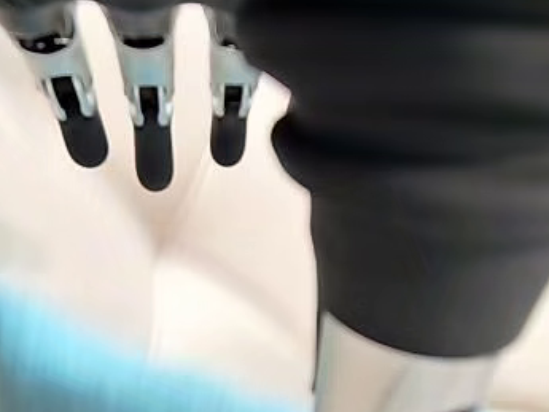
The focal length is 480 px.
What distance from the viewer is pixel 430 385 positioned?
0.228ft

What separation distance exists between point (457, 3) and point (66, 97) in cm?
11.7

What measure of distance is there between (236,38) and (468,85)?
0.092 feet

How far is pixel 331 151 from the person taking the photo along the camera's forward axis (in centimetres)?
6.4

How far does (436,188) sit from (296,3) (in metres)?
0.026

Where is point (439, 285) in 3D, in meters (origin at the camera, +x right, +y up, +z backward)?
(0.020, -0.010, -0.063)

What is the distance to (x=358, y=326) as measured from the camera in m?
0.070

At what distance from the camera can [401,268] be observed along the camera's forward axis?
0.064 m

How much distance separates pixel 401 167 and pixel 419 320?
2.1 cm

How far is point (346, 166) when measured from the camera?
0.208ft

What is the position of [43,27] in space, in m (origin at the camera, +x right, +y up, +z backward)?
(-0.054, 0.041, -0.112)

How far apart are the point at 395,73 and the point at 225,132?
0.410 feet

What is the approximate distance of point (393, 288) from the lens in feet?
0.215

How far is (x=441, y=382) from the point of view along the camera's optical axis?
0.227ft

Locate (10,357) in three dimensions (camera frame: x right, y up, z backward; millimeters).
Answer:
(-99, -57, -166)

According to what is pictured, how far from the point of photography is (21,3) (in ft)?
0.260

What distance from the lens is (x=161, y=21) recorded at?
0.415 feet
